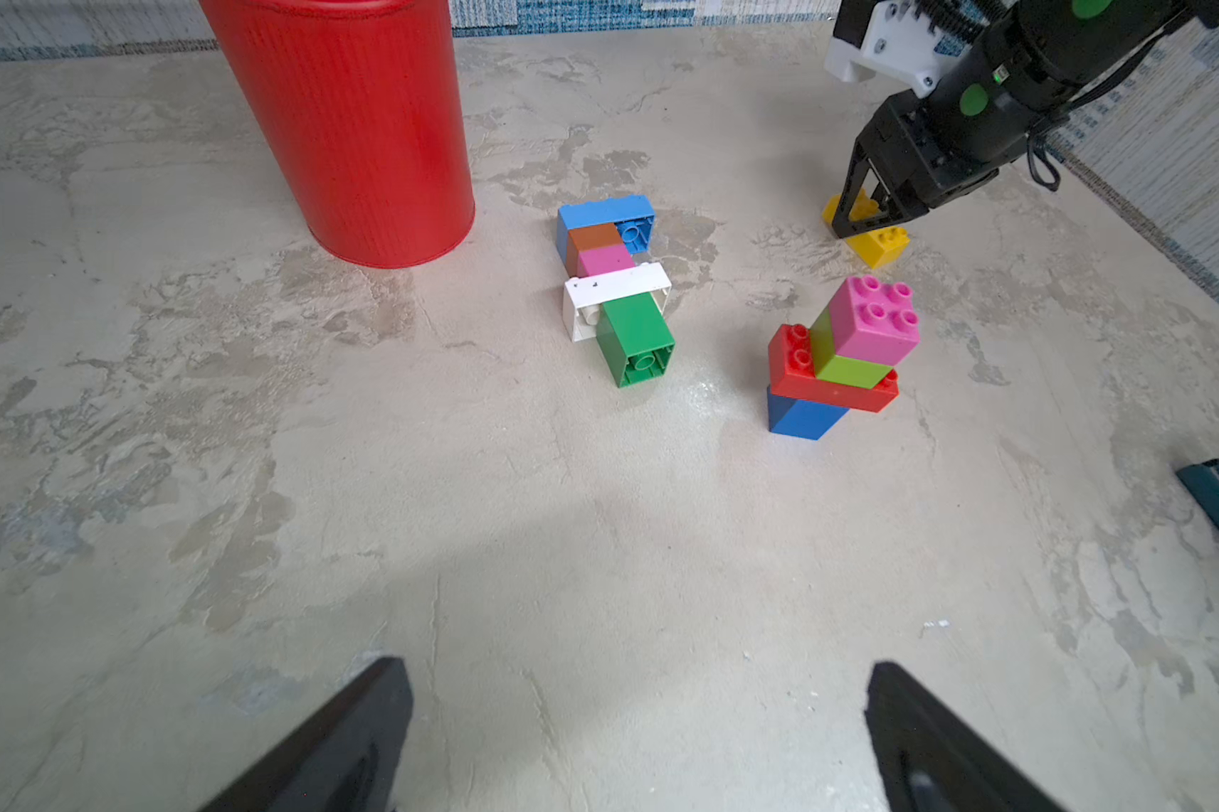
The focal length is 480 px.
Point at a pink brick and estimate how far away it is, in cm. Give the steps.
Position in the image: (876, 333)
Opposite edges: (866, 360), (881, 282)
Size in pixels = sqrt((881 - 866)**2 + (360 - 282)**2) = 79 px
Physical size ~ 3.7 cm
Distance = focal length * physical size / size in pixels = 480 * 3.7 / 79 = 22.5 cm
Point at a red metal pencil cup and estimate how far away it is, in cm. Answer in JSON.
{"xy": [345, 69], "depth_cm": 21.4}
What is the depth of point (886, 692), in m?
0.090
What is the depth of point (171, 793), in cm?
17.8
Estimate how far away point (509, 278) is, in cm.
31.7
